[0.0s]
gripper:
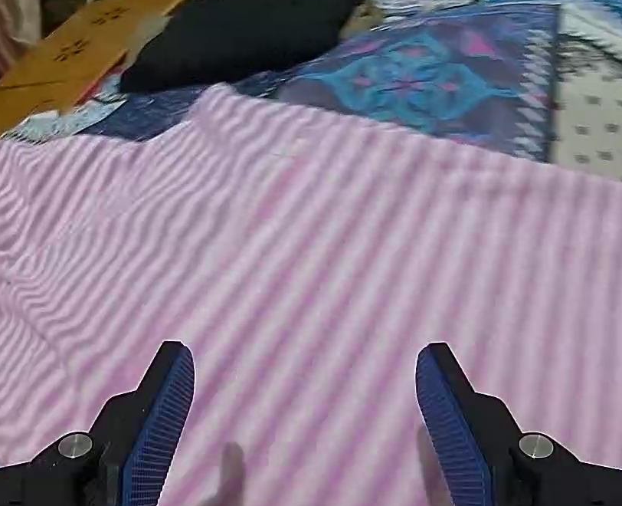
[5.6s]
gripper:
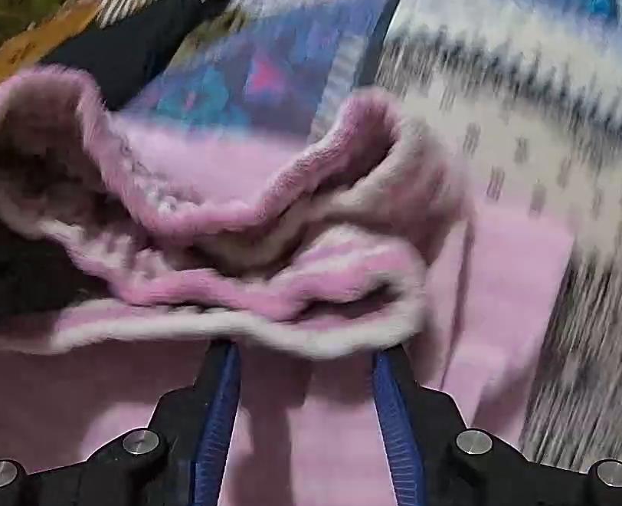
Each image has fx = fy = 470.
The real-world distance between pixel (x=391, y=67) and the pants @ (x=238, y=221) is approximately 0.14 m.
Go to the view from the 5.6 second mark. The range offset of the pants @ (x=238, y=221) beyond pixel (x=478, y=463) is 0.05 m.
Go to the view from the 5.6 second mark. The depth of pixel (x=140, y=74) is 0.35 m.
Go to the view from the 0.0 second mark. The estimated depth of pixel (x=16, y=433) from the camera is 0.18 m.
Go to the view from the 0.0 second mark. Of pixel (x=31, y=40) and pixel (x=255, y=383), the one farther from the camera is pixel (x=31, y=40).
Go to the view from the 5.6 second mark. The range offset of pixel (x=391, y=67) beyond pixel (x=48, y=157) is 0.10 m.
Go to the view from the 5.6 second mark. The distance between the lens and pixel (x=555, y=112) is 0.20 m.
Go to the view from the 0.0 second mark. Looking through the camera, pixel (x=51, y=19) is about 1.57 m away.
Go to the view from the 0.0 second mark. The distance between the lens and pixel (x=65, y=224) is 0.30 m.
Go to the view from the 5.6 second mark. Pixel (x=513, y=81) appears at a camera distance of 0.21 m.
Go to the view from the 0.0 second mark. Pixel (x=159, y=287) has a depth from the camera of 0.23 m.
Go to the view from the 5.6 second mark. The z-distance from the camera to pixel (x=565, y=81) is 0.21 m.
